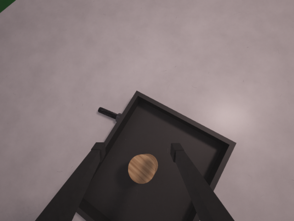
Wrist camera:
(1) I'm wondering how far the tray near (x=167, y=185) is from the point at (x=229, y=11). (Unit: cm) Reply in plain English.
Solution: That's roughly 38.7 centimeters.
(2) nearer the camera? the tray near (x=167, y=185) or the cylinder near (x=142, y=168)
Reply in plain English.
Solution: The cylinder is closer to the camera.
(3) Estimate how far from the lens the point at (x=119, y=110) is. (Unit: cm) Reply in plain English.
Solution: I'd say 31.5 centimeters.
(4) Let me check the distance from the bolt near (x=109, y=113) to the cylinder near (x=142, y=168). (Unit: cm) Reply in plain English.
Solution: The distance is about 13.2 centimeters.
(5) Range to the bolt near (x=109, y=113) (cm)? Reply in plain English.
Solution: About 30.1 centimeters from the camera.
(6) Quick one: depth of the point at (x=266, y=16) (cm)? Reply in plain English.
Solution: I'd say 32.4 centimeters.
